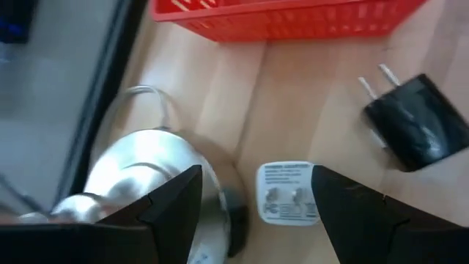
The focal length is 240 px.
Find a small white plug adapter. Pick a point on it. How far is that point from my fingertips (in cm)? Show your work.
Where the fingertips would meet: pixel (258, 175), depth ≈ 11.0 cm
Small white plug adapter: pixel (287, 192), depth ≈ 12.6 cm
Ahead = object depth - fingertip depth = 12.6 - 11.0 = 1.6 cm
Right of the fingertips ≈ 1.7 cm
Down from the fingertips ≈ 1.2 cm
Distance = sqrt(ahead^2 + right^2 + down^2) = sqrt(1.6^2 + 1.7^2 + 1.2^2) = 2.6 cm
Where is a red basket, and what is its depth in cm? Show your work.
Position in the image: (286, 18)
Edges: (155, 21), (403, 21)
Size in the image = 403 - 155 = 248 px
Actual size ≈ 14.3 cm
Depth = focal length * actual size / size in the image = 240 * 14.3 / 248 = 13.8 cm
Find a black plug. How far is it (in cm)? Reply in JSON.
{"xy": [410, 125], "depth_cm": 11.3}
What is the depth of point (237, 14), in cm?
13.2
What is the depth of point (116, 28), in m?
0.215
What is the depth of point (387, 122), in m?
0.118
